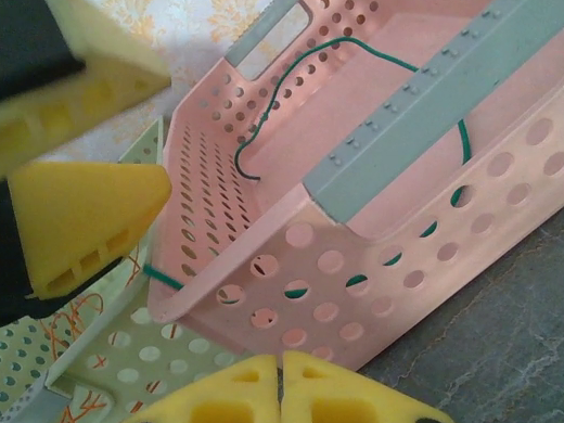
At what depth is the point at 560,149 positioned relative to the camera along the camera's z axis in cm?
13.2

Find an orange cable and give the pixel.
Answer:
(75,315)

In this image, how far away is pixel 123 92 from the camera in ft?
0.37

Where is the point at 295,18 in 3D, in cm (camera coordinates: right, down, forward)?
(1.2, -16.6, 36.3)

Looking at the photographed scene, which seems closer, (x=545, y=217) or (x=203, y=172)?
(x=545, y=217)

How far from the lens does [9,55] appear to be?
0.290 ft

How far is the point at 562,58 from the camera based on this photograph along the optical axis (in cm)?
19.3

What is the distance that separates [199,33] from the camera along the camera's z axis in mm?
376

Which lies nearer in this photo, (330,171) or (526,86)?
(330,171)

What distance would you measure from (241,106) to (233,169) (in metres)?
0.06

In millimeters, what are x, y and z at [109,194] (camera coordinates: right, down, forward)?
(-66, -6, 162)

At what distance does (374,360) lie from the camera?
166 millimetres

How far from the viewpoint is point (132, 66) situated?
4.30 inches

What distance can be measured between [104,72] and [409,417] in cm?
9.9

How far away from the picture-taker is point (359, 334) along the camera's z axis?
0.15 m

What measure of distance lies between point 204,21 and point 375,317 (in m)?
0.32

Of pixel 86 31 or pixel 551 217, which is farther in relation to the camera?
pixel 551 217

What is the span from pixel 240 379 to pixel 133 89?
0.267 feet
